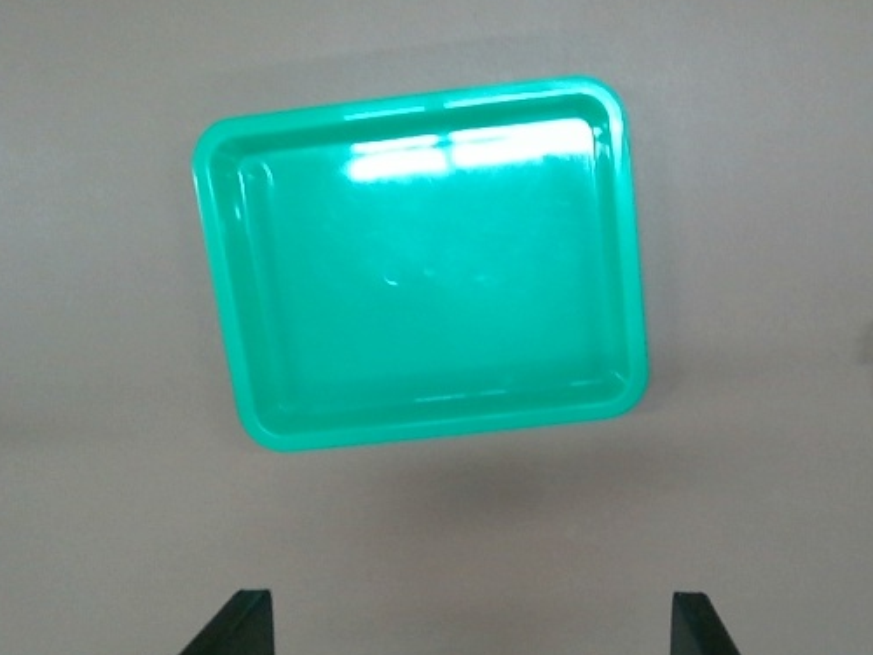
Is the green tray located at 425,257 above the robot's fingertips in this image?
yes
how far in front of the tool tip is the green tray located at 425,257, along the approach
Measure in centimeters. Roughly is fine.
~39 centimeters
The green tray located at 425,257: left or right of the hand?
left
